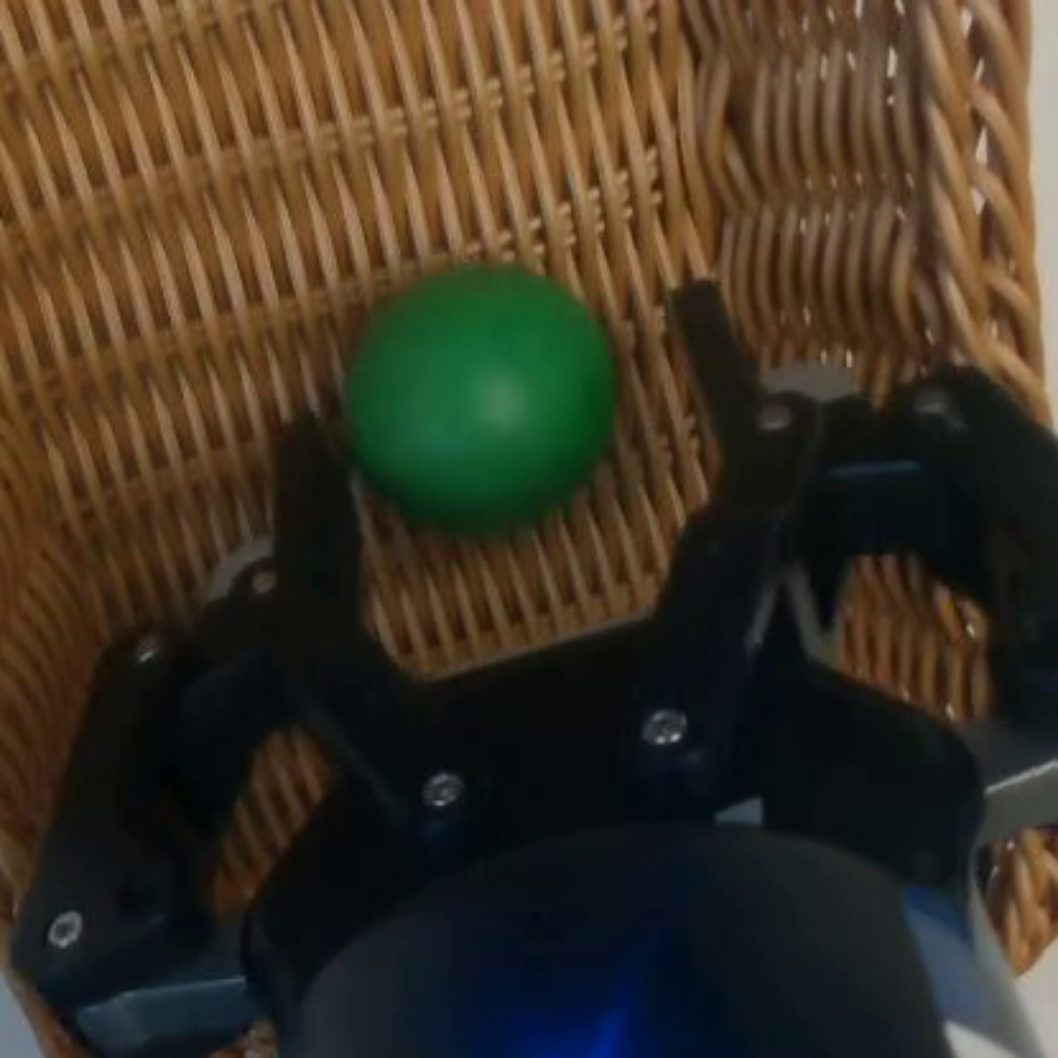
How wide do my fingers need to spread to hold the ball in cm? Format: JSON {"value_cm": 4.4}
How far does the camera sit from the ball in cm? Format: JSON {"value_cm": 24.0}
